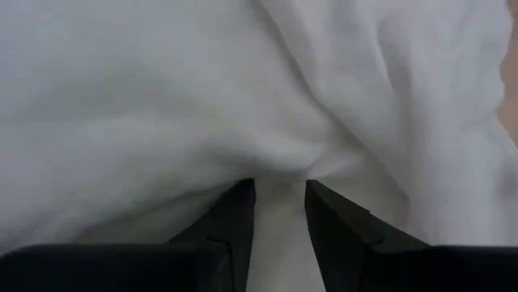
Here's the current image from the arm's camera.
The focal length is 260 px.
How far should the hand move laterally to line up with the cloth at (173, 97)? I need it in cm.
Something like 4.1 centimeters left.

